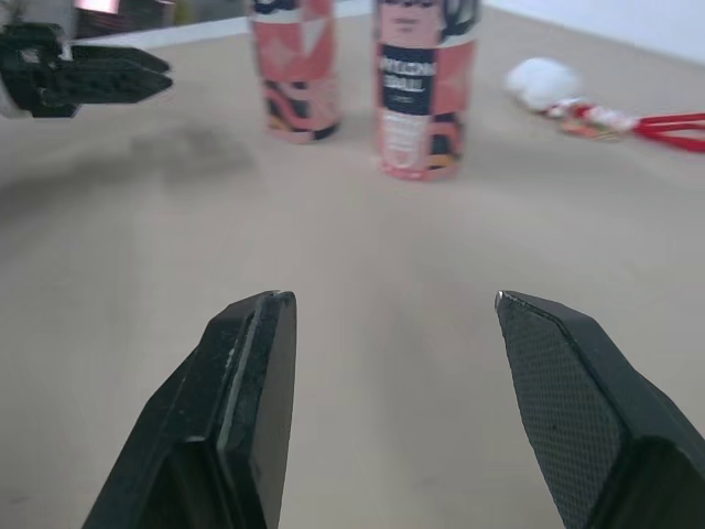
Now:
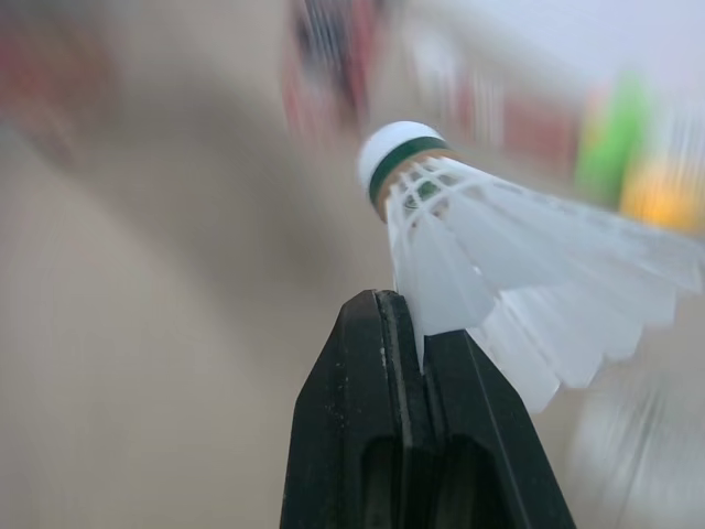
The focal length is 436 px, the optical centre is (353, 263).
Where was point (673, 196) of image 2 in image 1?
out of view
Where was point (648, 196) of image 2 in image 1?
out of view
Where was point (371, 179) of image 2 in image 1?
moved
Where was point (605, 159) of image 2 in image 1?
out of view
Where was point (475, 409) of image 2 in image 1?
on the gripper
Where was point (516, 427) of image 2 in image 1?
on the gripper
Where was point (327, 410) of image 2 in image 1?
on the gripper
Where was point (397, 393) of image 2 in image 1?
on the gripper
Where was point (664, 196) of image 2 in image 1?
out of view
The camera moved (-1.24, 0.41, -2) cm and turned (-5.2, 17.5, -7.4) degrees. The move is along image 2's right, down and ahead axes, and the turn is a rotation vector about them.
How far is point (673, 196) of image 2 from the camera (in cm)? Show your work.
Same point in image 1: out of view, so can't triangulate
Estimated depth ≈ 32.2 cm
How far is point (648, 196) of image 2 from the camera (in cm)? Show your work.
Same point in image 1: out of view, so can't triangulate
Estimated depth ≈ 33.1 cm
